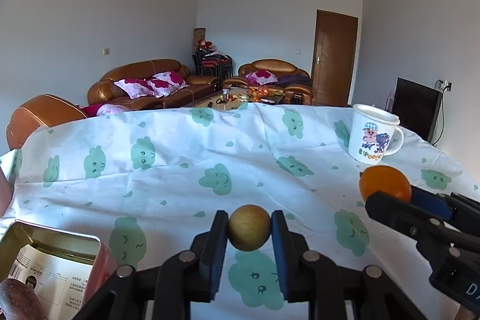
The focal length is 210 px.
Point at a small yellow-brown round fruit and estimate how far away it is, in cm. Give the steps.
Position in the image: (250, 221)
Opposite edges: (249, 204), (249, 251)
Size in the image = 251 − 204 = 47 px
Actual size ≈ 2.6 cm
Depth = focal length × actual size ÷ size in the image = 210 × 2.6 ÷ 47 = 11.6 cm
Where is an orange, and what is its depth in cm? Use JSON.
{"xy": [379, 178], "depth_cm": 11.9}
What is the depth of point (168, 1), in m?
2.724
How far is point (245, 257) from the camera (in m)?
0.179
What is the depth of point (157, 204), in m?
0.231
